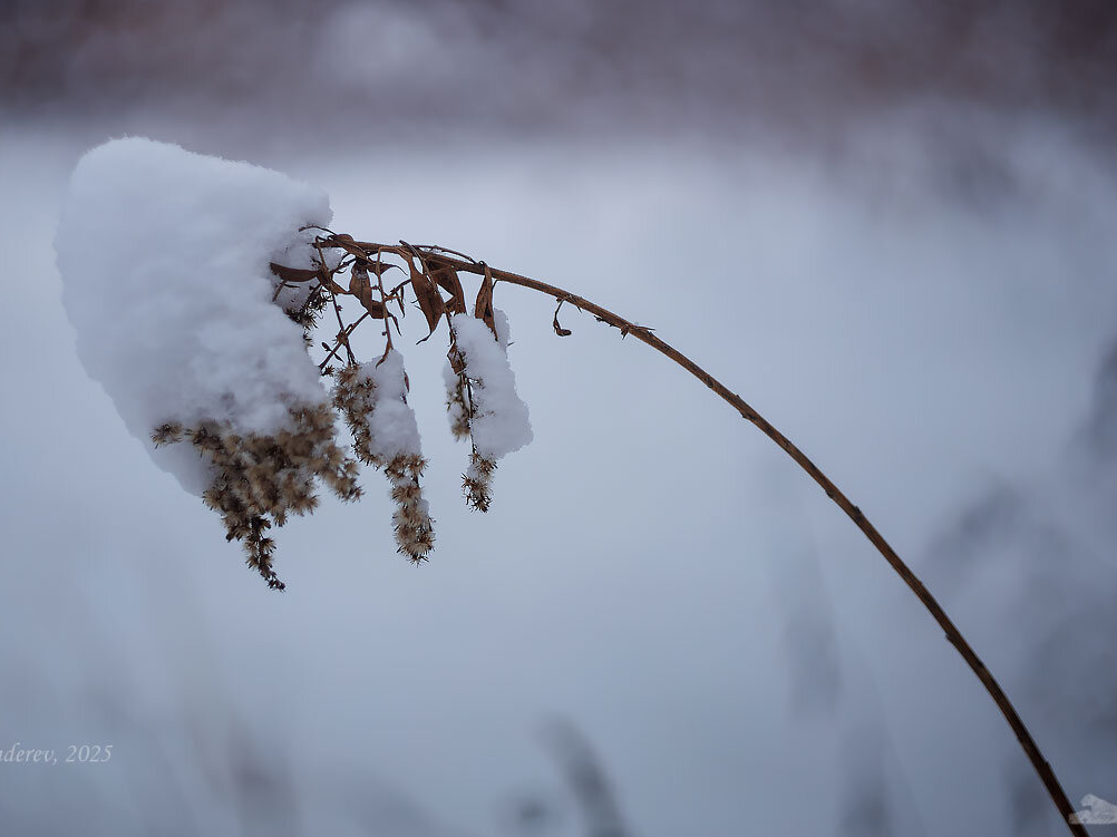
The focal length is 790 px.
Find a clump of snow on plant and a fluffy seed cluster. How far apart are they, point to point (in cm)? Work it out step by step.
Clump of snow on plant: at (187, 291), depth ≈ 24.3 cm
Fluffy seed cluster: at (269, 476), depth ≈ 22.4 cm
Difference across the image ≈ 6.2 cm
Depth difference = 24.3 - 22.4 = 1.9 cm
Total distance = √(difference across the image² + depth difference²) = √(6.2² + 1.9²) = 6.5 cm
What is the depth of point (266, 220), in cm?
25.5
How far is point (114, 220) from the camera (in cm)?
24.8
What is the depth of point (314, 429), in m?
0.226
